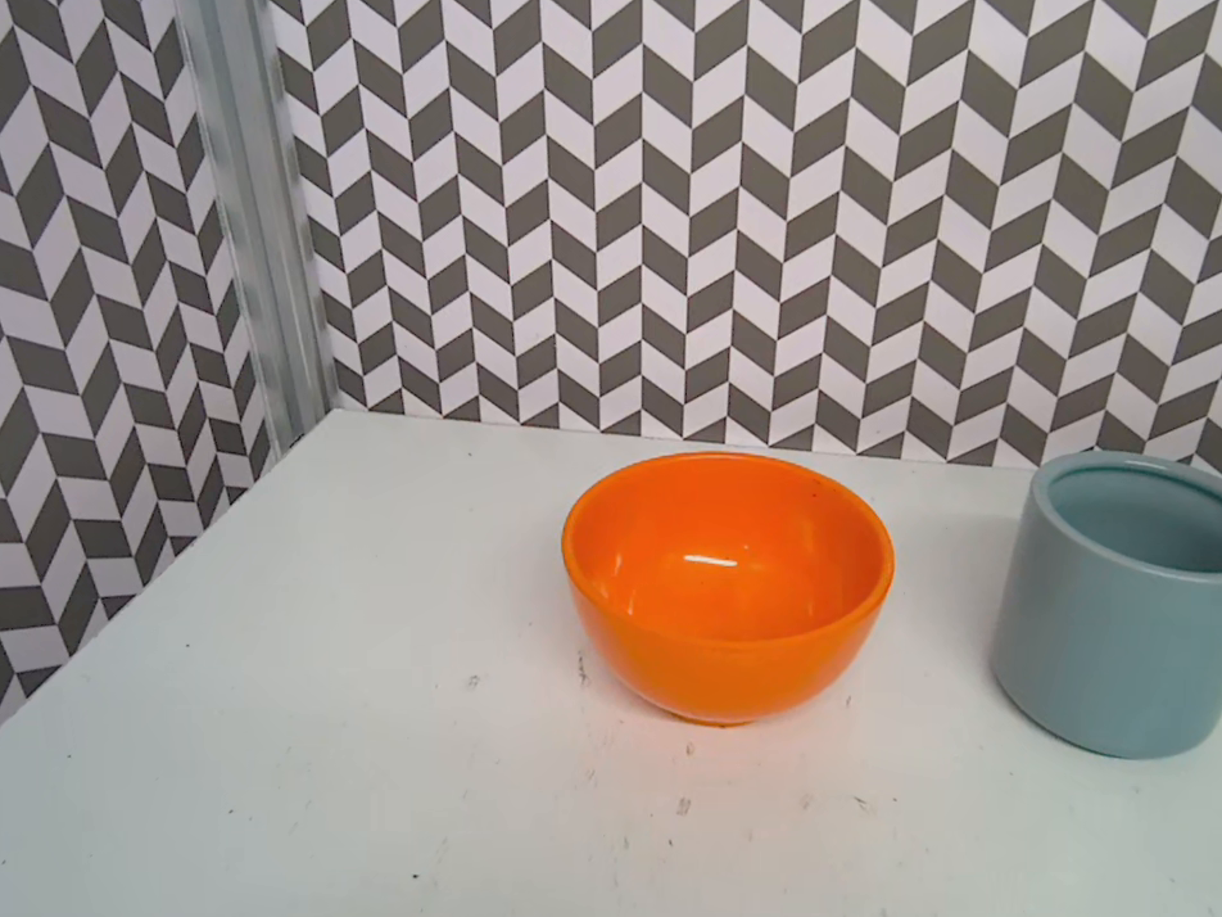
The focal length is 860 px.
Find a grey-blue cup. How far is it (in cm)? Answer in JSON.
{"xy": [1171, 583], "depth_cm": 26.6}
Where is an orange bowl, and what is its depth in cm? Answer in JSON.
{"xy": [727, 556], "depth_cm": 38.5}
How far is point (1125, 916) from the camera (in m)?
0.250
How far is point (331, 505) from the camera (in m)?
0.441
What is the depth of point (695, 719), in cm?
31.0
